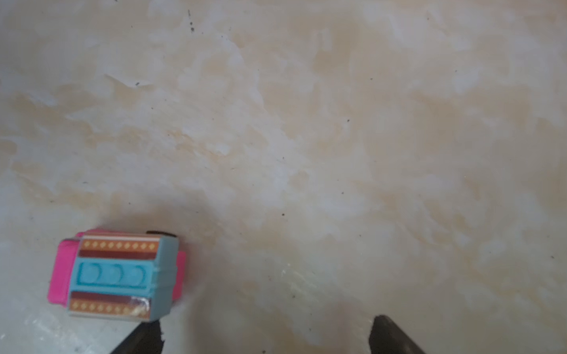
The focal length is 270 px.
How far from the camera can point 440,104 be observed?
147 millimetres

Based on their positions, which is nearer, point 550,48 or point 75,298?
point 75,298

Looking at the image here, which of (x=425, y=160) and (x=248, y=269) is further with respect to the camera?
(x=425, y=160)

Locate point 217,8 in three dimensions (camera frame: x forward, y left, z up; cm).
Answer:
(15.1, 3.8, 9.1)

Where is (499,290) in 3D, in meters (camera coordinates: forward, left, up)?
(0.126, -0.096, -0.048)

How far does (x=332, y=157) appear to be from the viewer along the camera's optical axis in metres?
0.135

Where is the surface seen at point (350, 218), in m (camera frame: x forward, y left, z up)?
(0.128, -0.031, -0.018)

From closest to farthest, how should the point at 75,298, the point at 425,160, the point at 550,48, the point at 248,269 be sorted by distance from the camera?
the point at 75,298, the point at 248,269, the point at 425,160, the point at 550,48

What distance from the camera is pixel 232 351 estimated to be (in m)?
0.110

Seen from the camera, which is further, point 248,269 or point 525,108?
point 525,108

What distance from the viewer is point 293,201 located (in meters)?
0.127

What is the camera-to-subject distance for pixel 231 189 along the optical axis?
126mm

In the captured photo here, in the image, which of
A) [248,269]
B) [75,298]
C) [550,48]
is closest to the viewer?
[75,298]

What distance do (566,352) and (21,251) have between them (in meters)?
0.242

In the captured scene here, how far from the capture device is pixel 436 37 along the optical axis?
0.517 feet

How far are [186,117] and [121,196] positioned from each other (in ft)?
0.157

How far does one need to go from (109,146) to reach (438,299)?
168 millimetres

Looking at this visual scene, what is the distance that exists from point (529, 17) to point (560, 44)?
0.86 inches

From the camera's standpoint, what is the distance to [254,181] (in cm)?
12.8

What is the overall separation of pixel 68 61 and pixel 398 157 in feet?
0.592

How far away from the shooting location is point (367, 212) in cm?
12.9

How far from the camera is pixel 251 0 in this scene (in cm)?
15.4
